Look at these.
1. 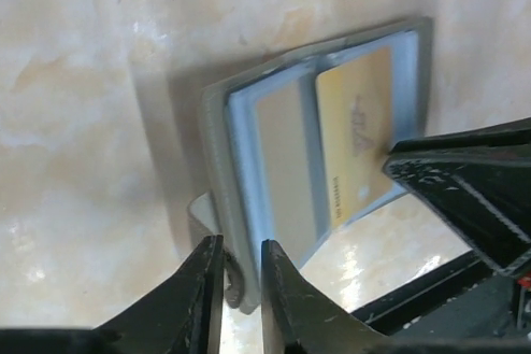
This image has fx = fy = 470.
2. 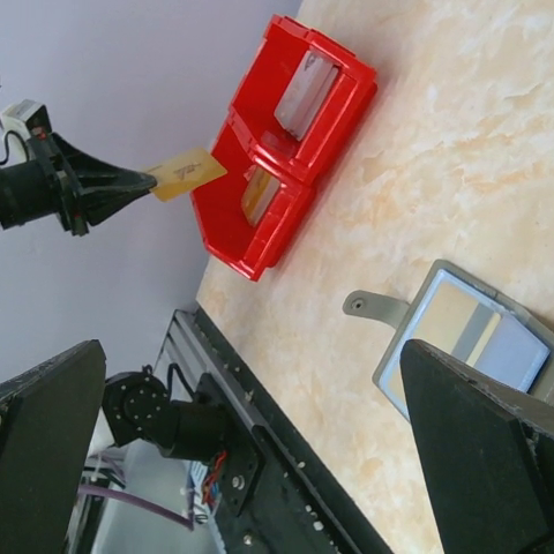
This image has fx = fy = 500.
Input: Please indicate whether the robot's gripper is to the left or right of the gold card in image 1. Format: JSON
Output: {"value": "left"}
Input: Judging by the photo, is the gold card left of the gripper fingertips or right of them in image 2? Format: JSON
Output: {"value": "left"}
